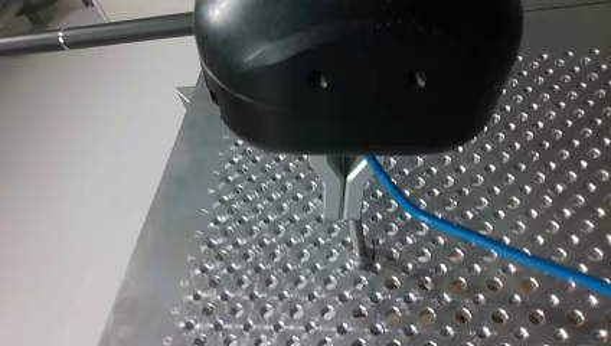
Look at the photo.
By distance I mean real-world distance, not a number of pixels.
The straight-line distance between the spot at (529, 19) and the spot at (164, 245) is 38cm.
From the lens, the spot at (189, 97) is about 46cm away.
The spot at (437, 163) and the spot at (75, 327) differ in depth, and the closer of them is the spot at (437, 163).
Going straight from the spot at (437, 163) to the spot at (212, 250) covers 18cm.
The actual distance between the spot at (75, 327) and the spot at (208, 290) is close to 103cm.
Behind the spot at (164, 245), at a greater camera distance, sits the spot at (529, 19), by 8cm.
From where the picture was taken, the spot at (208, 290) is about 30cm away.
